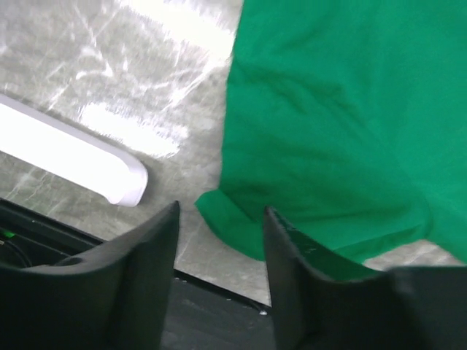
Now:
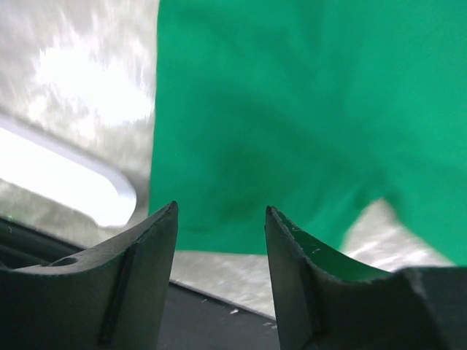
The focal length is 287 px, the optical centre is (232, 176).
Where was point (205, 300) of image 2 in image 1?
[229, 300]
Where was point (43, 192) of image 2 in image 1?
[59, 173]
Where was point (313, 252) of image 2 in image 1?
on the gripper
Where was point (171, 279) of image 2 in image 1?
[188, 275]
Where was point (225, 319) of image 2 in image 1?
[254, 322]
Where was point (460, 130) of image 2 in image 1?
out of view
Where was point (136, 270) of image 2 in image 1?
on the gripper
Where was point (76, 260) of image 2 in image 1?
on the gripper
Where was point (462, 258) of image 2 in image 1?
out of view
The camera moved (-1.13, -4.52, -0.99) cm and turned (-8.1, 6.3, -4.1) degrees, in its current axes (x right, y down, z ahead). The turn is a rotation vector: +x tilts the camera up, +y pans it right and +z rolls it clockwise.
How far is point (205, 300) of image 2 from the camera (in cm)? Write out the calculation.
In image 1: (229, 300)
Lens distortion: small
With the camera's turn undone = (229, 300) rotated by (8.1, -6.3, 4.1) degrees = (191, 254)
Parallax in y = 254 - 300 = -46 px
Pixels from centre = 254 - 176 = 78 px
Depth = (focal length · move down - pixels from centre · move ahead) / parallax = (287 · (-4.52) - 78 · (-0.99)) / (-46) = (-1297.24 - (-77.22)) / (-46) = -1220.02 / (-46) = 26.5 cm
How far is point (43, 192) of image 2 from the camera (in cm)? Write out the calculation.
In image 1: (59, 173)
Lens distortion: small
With the camera's turn undone = (59, 173) rotated by (8.1, -6.3, 4.1) degrees = (12, 115)
Parallax in y = 115 - 192 = -77 px
Pixels from centre = 115 - 176 = -61 px
Depth = (focal length · move down - pixels from centre · move ahead) / parallax = (287 · (-4.52) - (-61) · (-0.99)) / (-77) = (-1297.24 - 60.39) / (-77) = -1357.63 / (-77) = 17.6 cm
